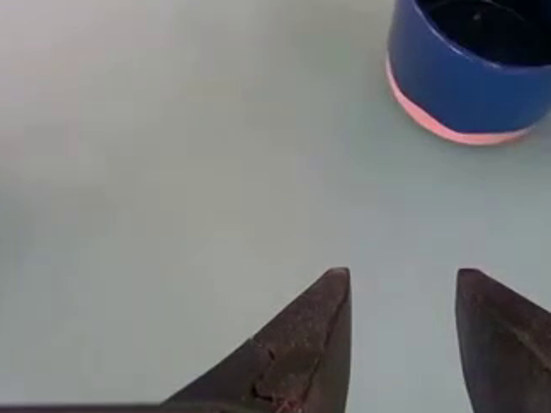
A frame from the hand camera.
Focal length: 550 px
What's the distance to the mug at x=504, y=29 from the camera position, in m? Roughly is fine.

The camera is 0.30 meters from the mug at x=504, y=29.

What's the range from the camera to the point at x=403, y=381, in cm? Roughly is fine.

I'd say 28 centimeters.

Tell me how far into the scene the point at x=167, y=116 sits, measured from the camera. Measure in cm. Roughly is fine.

34 centimeters, roughly.

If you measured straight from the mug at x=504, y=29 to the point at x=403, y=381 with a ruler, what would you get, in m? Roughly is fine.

Around 0.21 meters, point to point.

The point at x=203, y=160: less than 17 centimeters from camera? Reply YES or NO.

NO

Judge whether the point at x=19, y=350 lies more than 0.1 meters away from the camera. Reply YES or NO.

YES

